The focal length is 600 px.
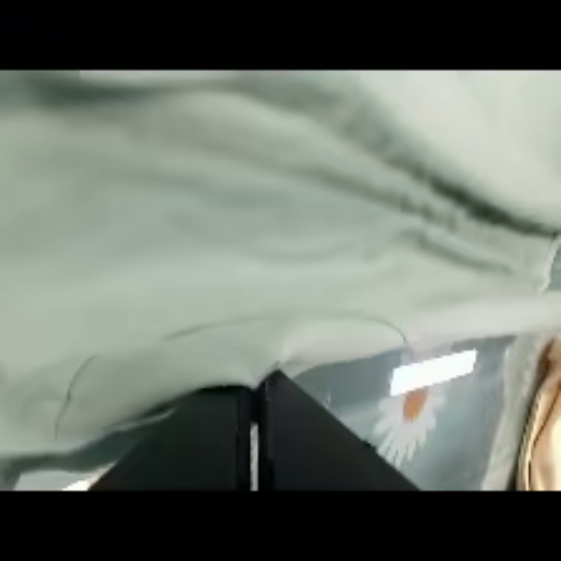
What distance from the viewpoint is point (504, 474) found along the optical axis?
0.689m

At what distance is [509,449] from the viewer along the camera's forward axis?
67.6 centimetres

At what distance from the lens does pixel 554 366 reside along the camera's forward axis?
0.686 metres

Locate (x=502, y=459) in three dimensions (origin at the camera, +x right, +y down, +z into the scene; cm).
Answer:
(26.7, 18.8, 66.8)

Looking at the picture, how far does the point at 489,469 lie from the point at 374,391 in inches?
11.49

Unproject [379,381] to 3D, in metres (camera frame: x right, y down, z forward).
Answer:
(0.087, 0.068, 0.443)

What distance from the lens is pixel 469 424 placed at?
1.907ft

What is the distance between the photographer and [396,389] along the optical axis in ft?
1.526

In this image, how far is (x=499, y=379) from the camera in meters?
0.602

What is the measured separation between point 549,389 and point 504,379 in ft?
0.373

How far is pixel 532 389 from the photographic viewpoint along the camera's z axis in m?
0.676

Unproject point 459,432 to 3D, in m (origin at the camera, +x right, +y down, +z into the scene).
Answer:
(0.187, 0.134, 0.568)

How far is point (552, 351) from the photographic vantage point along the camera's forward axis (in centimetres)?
67.7

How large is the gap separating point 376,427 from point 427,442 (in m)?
0.094

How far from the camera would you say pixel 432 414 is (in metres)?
0.519
